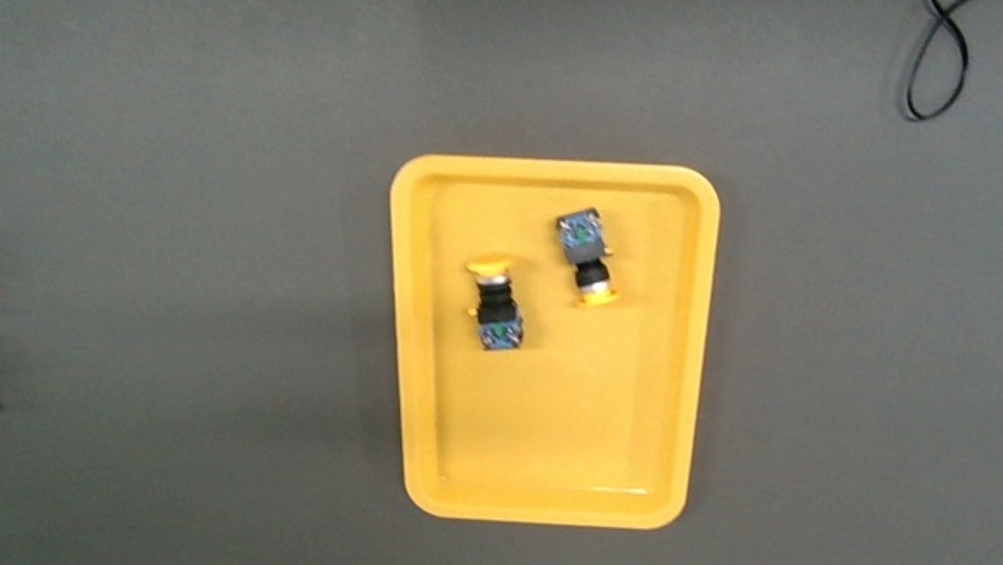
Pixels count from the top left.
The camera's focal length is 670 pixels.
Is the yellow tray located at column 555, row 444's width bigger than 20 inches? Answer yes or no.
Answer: No
